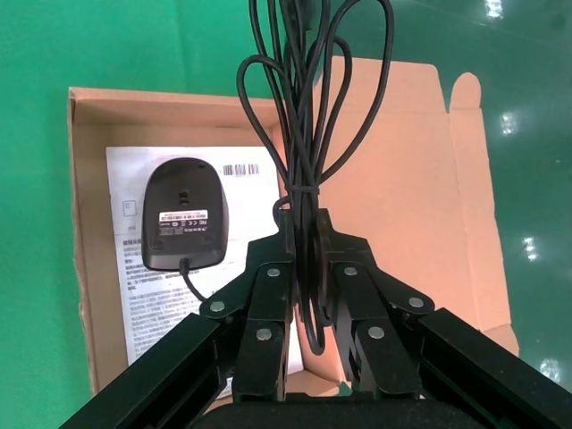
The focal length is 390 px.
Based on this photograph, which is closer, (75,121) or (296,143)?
(296,143)

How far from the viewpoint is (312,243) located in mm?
147

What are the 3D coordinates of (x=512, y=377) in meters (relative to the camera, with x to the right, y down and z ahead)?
(0.045, 0.033, 0.078)

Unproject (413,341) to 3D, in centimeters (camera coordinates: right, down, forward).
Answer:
(3.2, 3.2, 9.9)

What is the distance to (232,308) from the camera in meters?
0.101

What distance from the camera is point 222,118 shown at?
0.338 metres

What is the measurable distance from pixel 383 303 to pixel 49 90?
0.295 meters

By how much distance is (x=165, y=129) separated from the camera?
0.328 meters

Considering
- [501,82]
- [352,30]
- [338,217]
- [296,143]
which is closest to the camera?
[296,143]

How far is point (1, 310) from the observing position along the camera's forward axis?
0.833 ft

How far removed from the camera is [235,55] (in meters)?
0.376

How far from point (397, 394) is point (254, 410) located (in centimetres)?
2.8

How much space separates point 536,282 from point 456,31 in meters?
0.392

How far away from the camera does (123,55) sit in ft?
1.046

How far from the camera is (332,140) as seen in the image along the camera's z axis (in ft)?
1.160

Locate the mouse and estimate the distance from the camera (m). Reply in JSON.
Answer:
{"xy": [186, 215], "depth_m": 0.275}

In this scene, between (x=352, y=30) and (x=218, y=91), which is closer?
(x=218, y=91)

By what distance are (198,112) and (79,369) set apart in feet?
0.699
